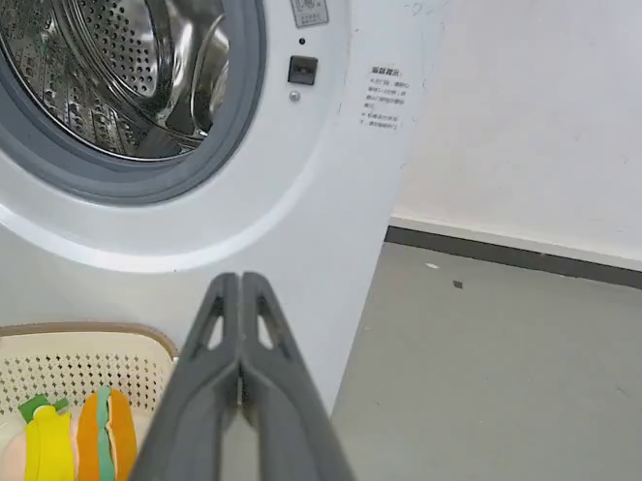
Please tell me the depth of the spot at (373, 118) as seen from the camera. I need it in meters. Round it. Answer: 0.40 meters
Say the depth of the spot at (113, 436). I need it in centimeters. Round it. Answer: 50 centimeters
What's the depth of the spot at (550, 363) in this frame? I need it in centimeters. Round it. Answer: 85 centimeters
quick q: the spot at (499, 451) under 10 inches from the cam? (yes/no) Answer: No
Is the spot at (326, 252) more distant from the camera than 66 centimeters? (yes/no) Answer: No
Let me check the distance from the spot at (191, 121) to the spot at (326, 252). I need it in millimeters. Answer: 488 millimeters
